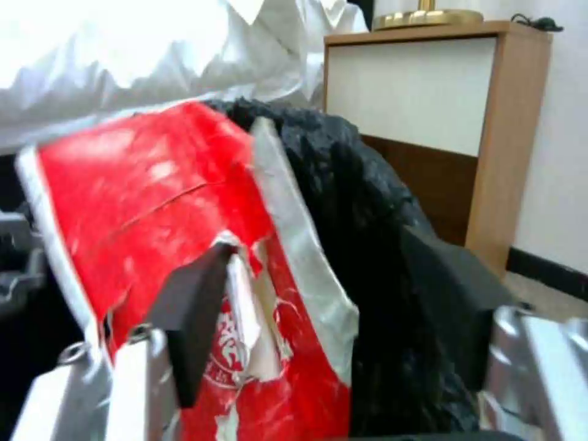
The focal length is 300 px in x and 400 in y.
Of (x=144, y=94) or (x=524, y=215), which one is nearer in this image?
(x=144, y=94)

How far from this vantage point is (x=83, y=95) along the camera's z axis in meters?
0.451

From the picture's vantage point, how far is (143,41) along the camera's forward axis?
1.610 feet

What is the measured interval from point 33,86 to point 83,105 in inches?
2.29

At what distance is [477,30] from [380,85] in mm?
193

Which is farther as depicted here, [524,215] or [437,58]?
[524,215]

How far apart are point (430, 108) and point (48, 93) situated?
2.030ft

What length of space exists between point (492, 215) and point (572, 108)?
0.923 feet

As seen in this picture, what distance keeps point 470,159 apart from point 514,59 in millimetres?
158

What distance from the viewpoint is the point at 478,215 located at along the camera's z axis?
1.817 ft

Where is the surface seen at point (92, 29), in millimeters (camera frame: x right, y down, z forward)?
(-298, -210, 447)

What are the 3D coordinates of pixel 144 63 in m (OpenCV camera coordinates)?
(-0.245, -0.190, 0.496)

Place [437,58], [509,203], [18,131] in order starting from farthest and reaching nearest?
[509,203], [437,58], [18,131]

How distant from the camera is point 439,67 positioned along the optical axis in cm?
54.2

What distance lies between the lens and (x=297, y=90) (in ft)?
2.303

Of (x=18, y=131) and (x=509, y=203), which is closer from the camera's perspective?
(x=18, y=131)

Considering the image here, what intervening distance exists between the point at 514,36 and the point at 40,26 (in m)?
0.708

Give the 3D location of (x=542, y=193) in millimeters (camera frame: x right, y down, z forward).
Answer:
(598, -43, 723)

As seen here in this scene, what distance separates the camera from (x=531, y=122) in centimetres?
66.7

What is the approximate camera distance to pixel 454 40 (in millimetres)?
516

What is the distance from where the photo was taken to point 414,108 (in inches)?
23.23

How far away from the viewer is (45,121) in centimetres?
43.3

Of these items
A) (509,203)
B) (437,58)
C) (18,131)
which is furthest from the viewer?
(509,203)
